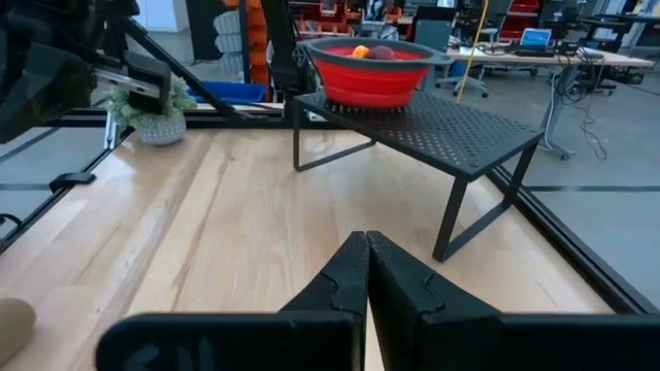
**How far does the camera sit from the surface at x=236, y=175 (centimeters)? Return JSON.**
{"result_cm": 59.2}

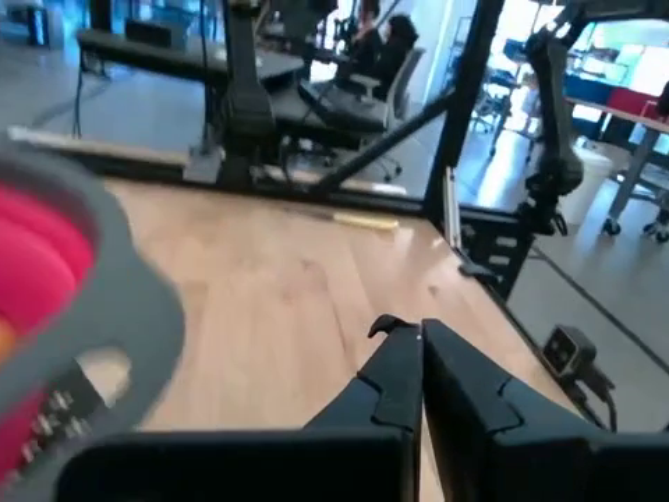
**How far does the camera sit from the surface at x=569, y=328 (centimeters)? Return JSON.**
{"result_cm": 48.0}

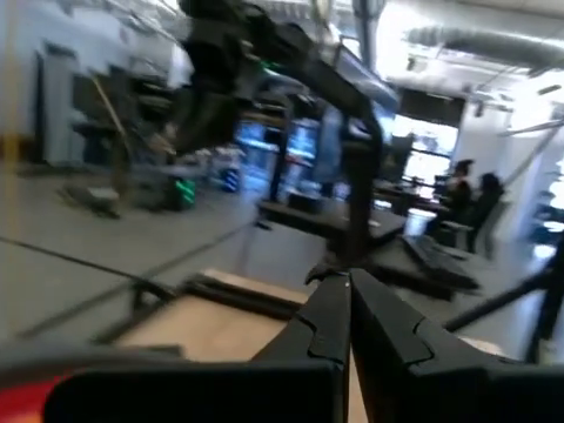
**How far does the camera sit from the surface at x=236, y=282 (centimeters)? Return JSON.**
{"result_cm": 93.8}

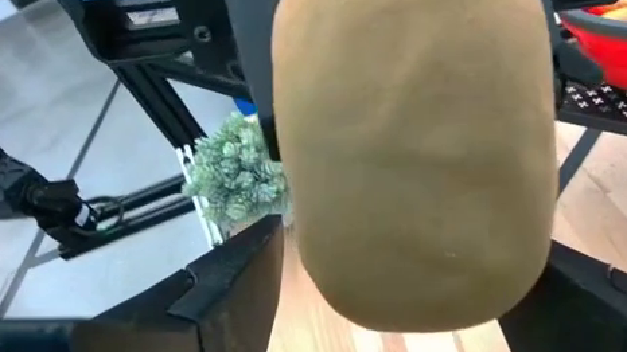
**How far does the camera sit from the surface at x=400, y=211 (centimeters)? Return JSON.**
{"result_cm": 6.9}

